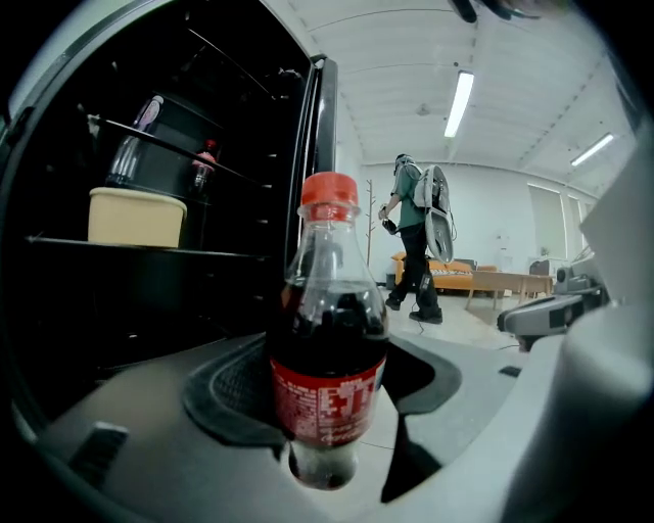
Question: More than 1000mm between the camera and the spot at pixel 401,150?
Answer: Yes

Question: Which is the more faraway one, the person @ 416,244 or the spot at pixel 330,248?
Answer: The person @ 416,244, by depth.

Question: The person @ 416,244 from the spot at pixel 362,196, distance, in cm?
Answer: Estimated: 232.6cm.

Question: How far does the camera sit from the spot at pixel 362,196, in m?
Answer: Roughly 3.181m from the viewpoint.

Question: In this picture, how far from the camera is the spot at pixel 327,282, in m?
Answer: It's 0.089m away.

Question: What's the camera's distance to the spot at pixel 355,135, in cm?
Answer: Around 244.7cm.

